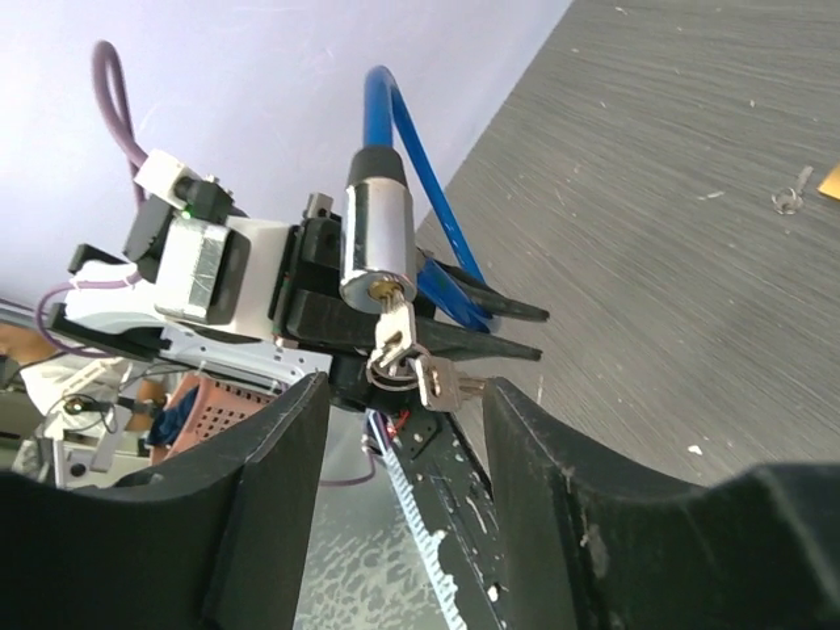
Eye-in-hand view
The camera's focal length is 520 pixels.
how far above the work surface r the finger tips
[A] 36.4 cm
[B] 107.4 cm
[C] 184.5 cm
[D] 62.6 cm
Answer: A
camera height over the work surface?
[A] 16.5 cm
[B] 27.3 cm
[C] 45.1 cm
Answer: C
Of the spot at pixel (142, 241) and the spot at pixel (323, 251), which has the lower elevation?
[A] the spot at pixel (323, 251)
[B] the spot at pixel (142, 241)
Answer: A
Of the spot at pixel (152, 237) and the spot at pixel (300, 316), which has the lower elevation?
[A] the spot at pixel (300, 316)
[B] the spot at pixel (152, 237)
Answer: A
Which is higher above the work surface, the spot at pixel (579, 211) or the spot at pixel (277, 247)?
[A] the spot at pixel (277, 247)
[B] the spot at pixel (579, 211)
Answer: A
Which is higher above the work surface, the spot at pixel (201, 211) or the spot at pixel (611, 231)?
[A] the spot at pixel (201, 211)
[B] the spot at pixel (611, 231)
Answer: A
